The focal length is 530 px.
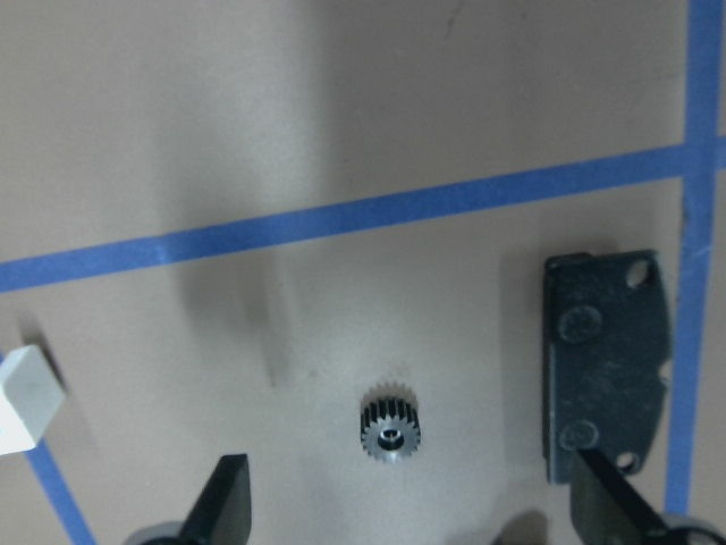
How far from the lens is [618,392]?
18.0cm

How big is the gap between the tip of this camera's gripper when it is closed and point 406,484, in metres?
0.052

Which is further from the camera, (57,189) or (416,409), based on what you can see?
(416,409)

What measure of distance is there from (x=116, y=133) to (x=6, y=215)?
4.6 centimetres

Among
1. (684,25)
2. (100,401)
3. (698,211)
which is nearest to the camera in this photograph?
(684,25)

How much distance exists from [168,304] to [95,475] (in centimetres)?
8.1

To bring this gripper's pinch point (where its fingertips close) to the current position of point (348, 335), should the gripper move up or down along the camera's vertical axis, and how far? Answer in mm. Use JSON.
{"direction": "up", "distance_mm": 36}

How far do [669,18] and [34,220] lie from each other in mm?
197

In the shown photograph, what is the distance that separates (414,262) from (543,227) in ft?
0.140

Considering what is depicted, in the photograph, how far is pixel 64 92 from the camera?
0.150 metres

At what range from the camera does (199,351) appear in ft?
0.598

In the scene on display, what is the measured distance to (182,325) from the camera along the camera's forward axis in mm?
178

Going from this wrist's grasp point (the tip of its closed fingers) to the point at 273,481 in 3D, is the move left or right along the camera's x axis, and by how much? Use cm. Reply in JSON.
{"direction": "left", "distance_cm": 4.8}

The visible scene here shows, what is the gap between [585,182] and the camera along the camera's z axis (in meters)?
0.163

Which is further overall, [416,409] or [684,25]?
[416,409]

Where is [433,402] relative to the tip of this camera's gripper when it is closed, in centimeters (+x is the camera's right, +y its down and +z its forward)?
(1.2, -1.1, 3.2)

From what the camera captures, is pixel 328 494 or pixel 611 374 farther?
pixel 328 494

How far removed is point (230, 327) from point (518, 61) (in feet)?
0.403

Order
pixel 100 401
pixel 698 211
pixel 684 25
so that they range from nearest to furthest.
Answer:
pixel 684 25 → pixel 698 211 → pixel 100 401

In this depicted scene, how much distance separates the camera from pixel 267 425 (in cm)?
19.4

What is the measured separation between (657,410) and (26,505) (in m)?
0.241

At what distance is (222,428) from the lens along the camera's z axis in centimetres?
19.5

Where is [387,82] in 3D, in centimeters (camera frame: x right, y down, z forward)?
(0.6, -5.5, 15.1)

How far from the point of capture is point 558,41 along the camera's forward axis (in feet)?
0.485

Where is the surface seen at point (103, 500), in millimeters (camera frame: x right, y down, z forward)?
(-103, 88, 206)

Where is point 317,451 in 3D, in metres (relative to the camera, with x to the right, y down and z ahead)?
(-0.019, 0.067, 0.199)

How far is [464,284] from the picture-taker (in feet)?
0.574
